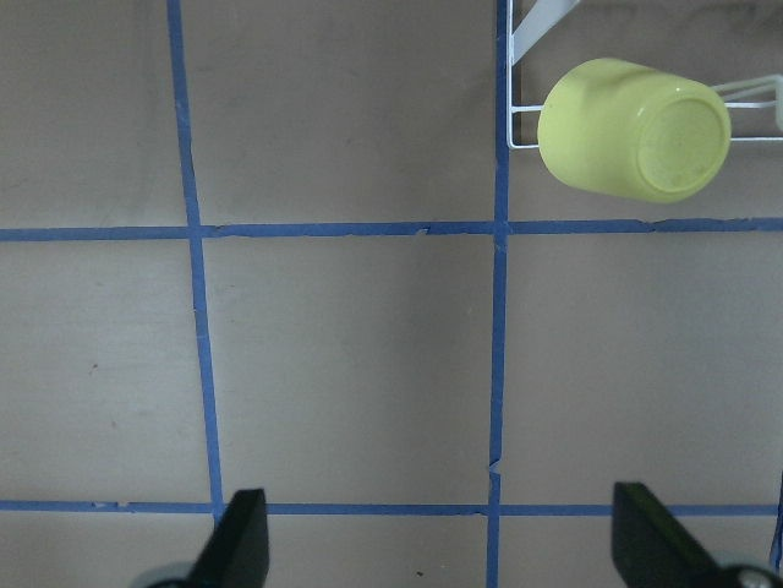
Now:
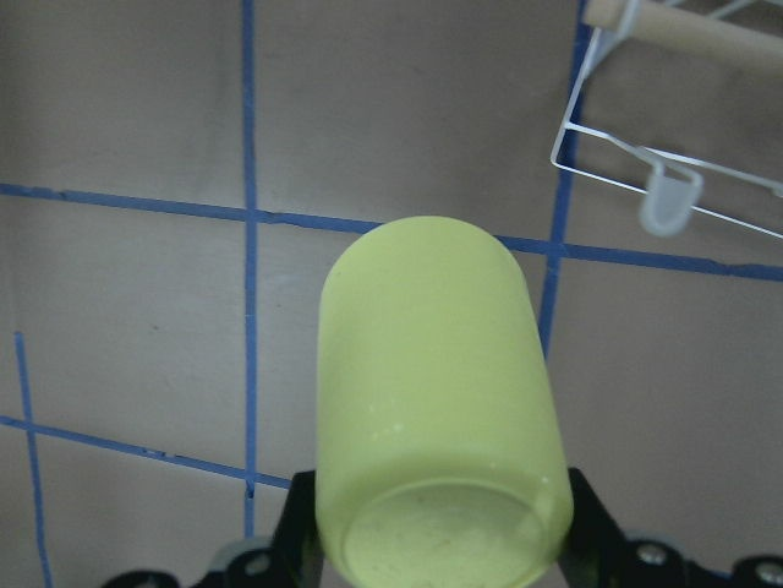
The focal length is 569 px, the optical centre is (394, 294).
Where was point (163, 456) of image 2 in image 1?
[115, 506]
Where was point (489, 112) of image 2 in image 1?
[425, 106]
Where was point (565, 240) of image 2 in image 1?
[509, 218]
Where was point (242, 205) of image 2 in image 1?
[185, 222]
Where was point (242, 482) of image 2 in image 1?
[209, 516]
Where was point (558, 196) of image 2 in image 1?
[498, 178]
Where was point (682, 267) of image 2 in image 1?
[613, 230]
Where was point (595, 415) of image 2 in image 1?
[556, 381]
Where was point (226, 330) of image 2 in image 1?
[178, 355]
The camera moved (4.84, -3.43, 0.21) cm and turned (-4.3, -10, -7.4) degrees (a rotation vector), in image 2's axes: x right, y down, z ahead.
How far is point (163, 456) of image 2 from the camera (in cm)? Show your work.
Match in image 1: (115, 506)
Lens distortion: small
Corrected for the turn = (115, 506) rotated by (4.3, 10, 7.4) degrees = (214, 418)
Shift in x = 214 - 163 = 51 px
Pixels from centre = 214 - 394 = -180 px
Depth = (focal length * move right - pixels from centre * move ahead) / shift = (569 * 4.84 - (-180) * 0.21) / 51 = (2753.96 - (-37.8)) / 51 = 2791.76 / 51 = 54.7 cm
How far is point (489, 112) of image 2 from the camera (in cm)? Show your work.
Match in image 1: (425, 106)
Lens distortion: small
Corrected for the turn = (425, 106) rotated by (4.3, 10, 7.4) degrees = (557, 64)
Shift in x = 557 - 489 = 68 px
Pixels from centre = 557 - 394 = 163 px
Depth = (focal length * move right - pixels from centre * move ahead) / shift = (569 * 4.84 - 163 * 0.21) / 68 = (2753.96 - 34.23) / 68 = 2719.73 / 68 = 40.0 cm
